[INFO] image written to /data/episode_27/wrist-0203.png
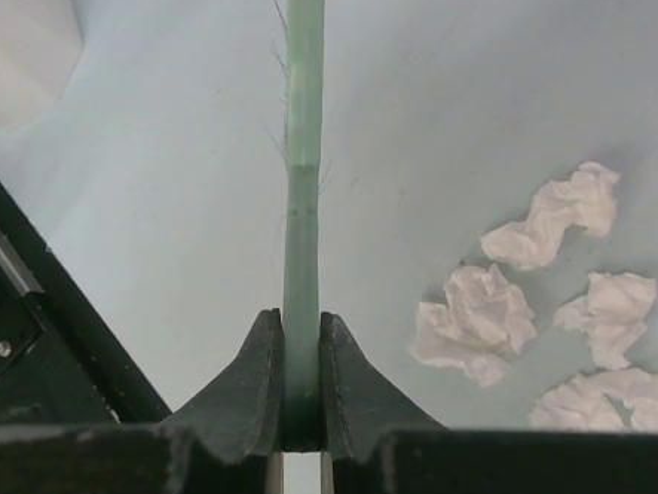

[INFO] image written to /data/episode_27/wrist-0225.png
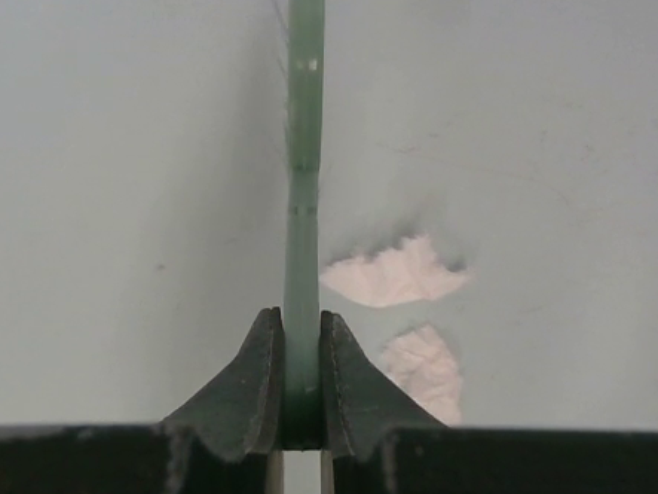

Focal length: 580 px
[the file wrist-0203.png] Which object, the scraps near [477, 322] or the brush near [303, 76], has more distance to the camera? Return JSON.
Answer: {"answer": "scraps"}
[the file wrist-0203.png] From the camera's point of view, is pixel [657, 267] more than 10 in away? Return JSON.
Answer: {"answer": true}
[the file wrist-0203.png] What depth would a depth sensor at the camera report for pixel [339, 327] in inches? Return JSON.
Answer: {"answer_in": 5.1}
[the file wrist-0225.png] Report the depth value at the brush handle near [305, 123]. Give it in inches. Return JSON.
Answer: {"answer_in": 6.7}
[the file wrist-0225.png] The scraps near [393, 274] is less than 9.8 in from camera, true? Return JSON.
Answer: {"answer": false}
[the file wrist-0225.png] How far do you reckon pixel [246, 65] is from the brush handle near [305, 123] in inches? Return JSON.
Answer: {"answer_in": 12.6}
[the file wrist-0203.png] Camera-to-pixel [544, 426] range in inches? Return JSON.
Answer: {"answer_in": 15.3}
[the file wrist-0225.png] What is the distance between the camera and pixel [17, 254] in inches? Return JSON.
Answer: {"answer_in": 17.4}
